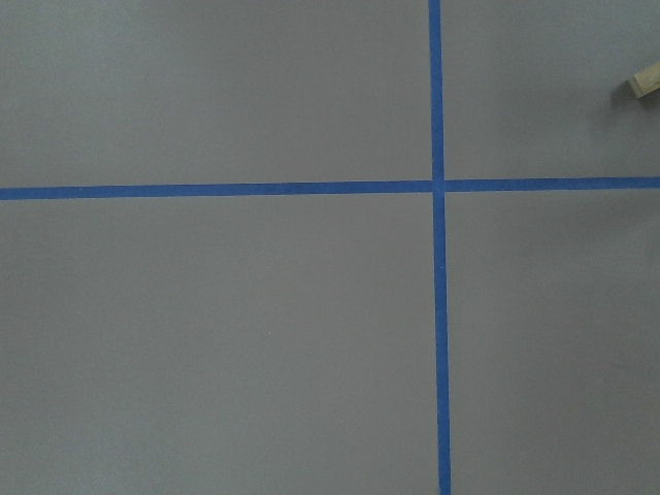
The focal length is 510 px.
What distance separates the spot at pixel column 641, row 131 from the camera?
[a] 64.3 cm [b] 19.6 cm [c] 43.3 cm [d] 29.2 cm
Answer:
[c] 43.3 cm
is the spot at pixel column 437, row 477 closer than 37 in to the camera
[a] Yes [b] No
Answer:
[a] Yes
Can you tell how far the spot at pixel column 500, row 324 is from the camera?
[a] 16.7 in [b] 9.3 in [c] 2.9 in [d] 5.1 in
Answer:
[a] 16.7 in
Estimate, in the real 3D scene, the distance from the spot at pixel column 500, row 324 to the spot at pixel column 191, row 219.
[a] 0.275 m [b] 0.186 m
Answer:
[a] 0.275 m
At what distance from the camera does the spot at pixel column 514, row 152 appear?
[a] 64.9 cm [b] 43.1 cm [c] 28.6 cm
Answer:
[b] 43.1 cm
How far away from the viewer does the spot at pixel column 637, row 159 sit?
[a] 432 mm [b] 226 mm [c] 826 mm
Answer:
[a] 432 mm
